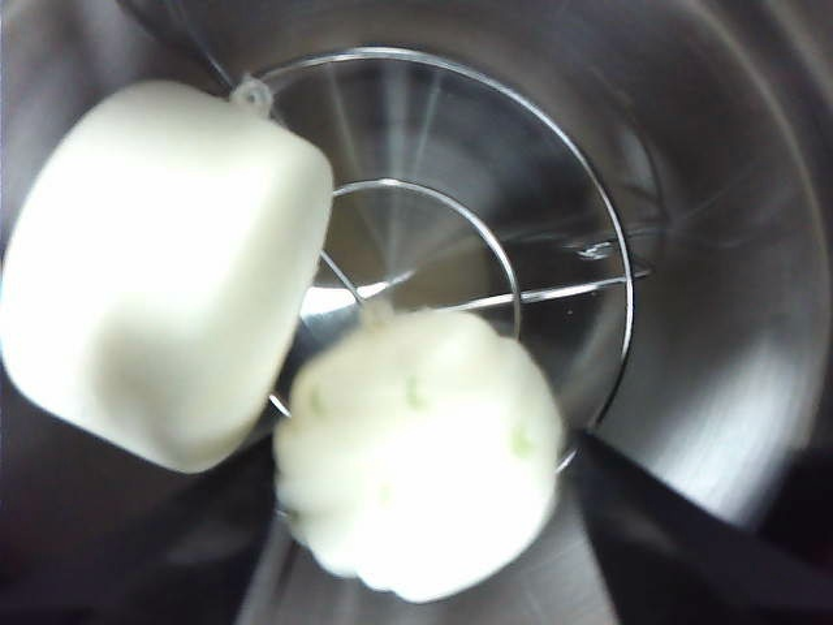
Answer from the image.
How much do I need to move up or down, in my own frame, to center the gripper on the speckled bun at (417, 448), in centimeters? Offset is 1.1 cm up.
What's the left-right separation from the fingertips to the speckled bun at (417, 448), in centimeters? Approximately 0.3 cm to the left.
